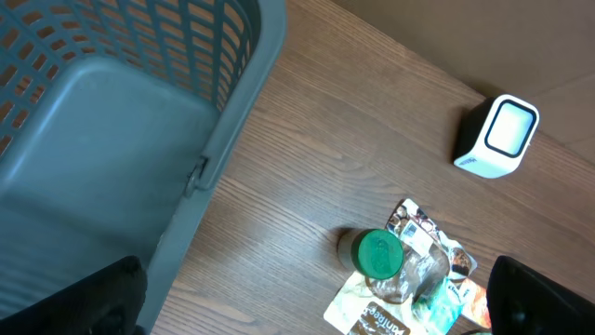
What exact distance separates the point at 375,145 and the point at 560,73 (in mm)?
315

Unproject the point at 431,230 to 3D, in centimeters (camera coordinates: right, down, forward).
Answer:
(21.8, 10.1, 49.2)

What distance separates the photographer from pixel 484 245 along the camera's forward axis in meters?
0.531

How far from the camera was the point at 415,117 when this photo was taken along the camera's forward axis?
548 mm

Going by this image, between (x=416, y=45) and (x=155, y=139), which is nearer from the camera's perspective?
(x=155, y=139)

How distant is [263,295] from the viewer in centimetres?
44.3

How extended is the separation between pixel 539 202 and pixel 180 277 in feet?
2.135

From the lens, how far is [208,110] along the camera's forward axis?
451mm

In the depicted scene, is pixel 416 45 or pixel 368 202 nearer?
pixel 368 202

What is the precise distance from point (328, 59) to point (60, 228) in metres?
0.476

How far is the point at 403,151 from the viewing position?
53.1 cm

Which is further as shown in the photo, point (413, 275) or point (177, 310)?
point (413, 275)

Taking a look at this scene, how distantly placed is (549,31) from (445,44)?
14.8 centimetres

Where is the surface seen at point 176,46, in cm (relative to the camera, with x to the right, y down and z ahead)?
(-14.6, -14.6, 35.7)

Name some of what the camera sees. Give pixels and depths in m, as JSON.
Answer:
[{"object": "basket", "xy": [112, 140], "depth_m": 0.424}]

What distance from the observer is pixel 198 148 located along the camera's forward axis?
444mm

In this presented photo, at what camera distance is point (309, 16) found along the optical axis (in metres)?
0.541

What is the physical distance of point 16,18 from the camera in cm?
32.7
